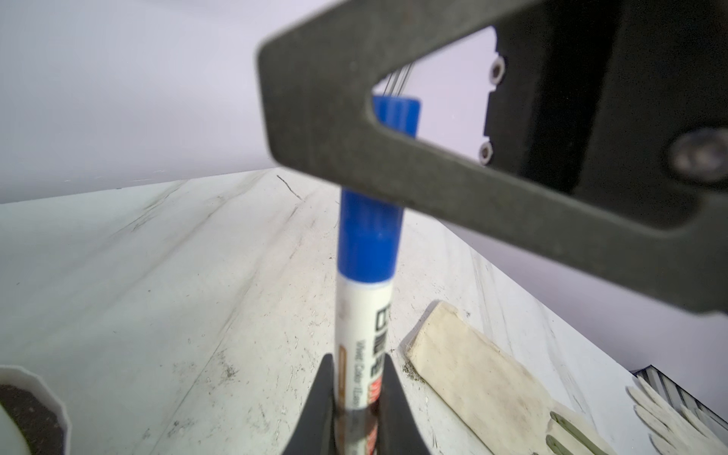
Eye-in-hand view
Between the point at (239, 205) and the point at (199, 394), the object deeper in the scene is the point at (239, 205).
Taking depth into account, the point at (212, 72) and the point at (239, 205) are 167 mm apart.
The point at (248, 383) sits 219 mm from the camera.
The depth of the point at (636, 348) is 484 mm.
The point at (545, 315) sits deeper in the scene than the point at (265, 114), by 435 mm.
The point at (212, 72) appears at a camera distance of 336 mm.
